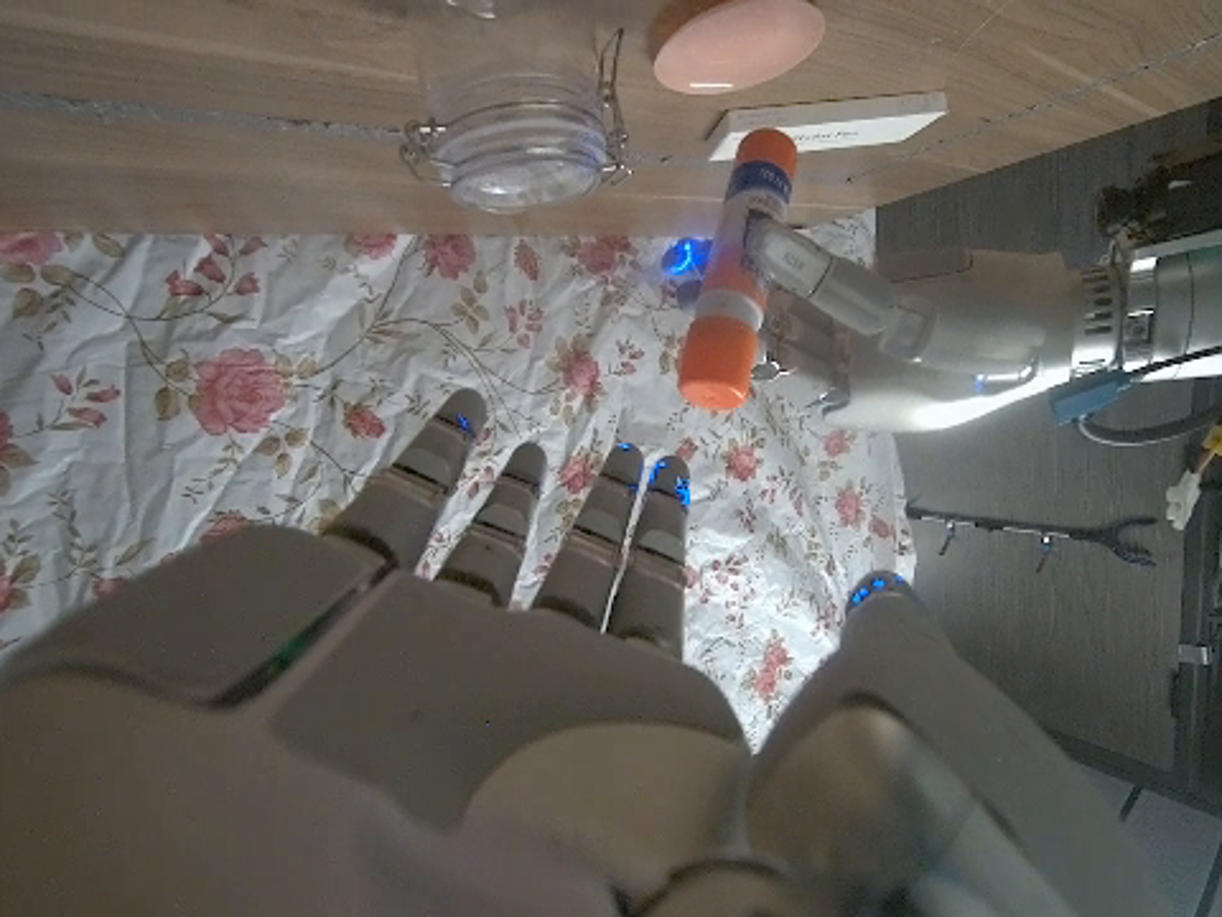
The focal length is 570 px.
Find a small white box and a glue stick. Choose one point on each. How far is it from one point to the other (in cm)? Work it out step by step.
Small white box: at (854, 123), depth ≈ 45.8 cm
Glue stick: at (729, 309), depth ≈ 21.2 cm
Offset across the image ≈ 25.2 cm
Depth offset = 45.8 - 21.2 = 24.6 cm
Distance = √(offset across the image² + depth offset²) = √(25.2² + 24.6²) = 35.2 cm
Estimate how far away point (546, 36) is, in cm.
23.0
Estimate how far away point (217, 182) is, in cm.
43.3
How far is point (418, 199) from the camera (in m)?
0.538
